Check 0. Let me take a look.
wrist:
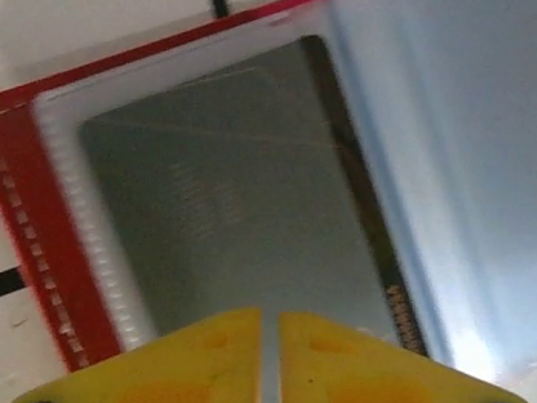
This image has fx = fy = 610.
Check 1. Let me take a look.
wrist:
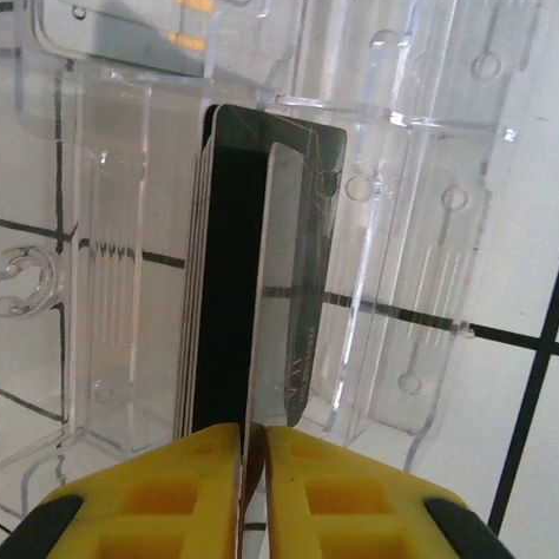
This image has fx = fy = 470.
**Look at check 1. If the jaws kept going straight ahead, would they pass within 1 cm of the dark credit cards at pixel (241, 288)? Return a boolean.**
false

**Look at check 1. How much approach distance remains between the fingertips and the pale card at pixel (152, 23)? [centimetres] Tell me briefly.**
About 13.0 cm.

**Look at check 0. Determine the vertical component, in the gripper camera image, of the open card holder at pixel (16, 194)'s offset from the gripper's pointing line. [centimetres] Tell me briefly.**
1.6 cm up in the wrist view.

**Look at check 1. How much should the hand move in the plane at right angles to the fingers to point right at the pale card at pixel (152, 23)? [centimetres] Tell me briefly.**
Roughly 3.7 cm left and 8.1 cm up.

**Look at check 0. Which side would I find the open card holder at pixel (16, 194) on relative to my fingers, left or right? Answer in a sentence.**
The answer is left.

